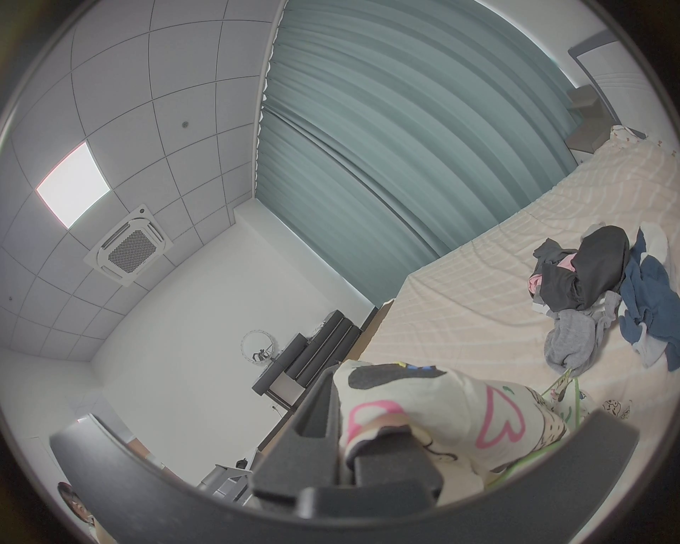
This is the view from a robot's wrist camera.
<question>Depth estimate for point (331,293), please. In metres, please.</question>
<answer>2.886 metres</answer>
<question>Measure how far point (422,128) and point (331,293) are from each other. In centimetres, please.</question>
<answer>241.5 centimetres</answer>
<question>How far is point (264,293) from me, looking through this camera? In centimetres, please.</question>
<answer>280.6 centimetres</answer>
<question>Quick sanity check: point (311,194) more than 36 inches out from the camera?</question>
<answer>Yes</answer>
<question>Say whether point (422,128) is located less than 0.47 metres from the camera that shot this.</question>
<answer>No</answer>
